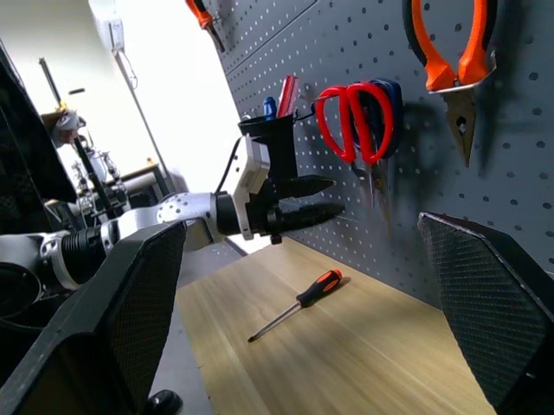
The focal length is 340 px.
pixel [397, 361] camera distance ... 0.371 m
pixel [498, 178] distance from viewpoint ... 0.277 m
distant one of pixel [506, 341], pixel [443, 82] ... pixel [443, 82]
estimated depth of pixel [486, 347] ... 0.074 m
